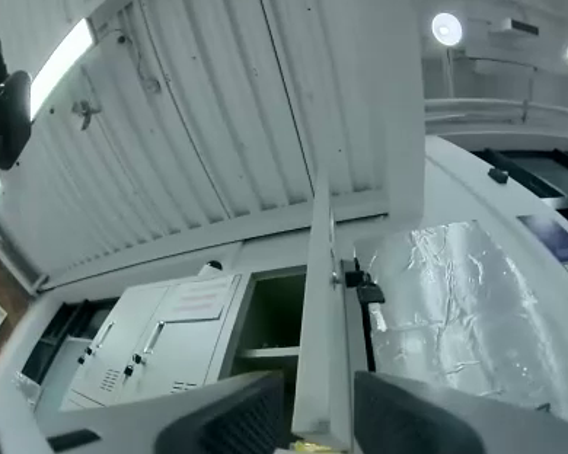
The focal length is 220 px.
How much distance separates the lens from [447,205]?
4.371ft

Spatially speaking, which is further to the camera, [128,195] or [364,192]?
[128,195]

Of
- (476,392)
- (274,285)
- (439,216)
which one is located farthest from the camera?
(439,216)

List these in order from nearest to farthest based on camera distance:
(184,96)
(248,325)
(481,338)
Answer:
(481,338) < (248,325) < (184,96)

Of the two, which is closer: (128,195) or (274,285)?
(274,285)

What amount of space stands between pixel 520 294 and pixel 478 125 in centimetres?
415.8

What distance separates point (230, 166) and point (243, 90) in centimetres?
53.2

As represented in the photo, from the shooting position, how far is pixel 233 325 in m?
0.48

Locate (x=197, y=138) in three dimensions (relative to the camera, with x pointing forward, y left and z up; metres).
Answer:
(1.547, 0.627, 0.641)

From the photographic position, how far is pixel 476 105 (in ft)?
8.78

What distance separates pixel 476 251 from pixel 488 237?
0.09m

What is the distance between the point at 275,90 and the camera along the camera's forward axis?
1319 mm

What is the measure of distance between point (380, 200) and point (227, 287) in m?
1.25

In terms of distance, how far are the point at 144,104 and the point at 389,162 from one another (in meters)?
1.71

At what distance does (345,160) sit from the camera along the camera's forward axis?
4.886ft

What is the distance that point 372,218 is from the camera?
1470 millimetres

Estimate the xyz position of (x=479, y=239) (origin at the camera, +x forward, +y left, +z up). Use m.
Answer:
(0.502, -0.578, -0.016)

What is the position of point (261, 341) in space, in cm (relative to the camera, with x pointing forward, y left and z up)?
(55.3, 6.9, -31.1)

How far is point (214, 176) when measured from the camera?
169.4 cm

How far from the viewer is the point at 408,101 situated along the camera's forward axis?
980mm

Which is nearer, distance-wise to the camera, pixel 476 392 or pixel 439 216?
pixel 476 392

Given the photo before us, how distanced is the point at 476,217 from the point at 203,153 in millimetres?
1960

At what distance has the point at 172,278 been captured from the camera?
195.9 cm
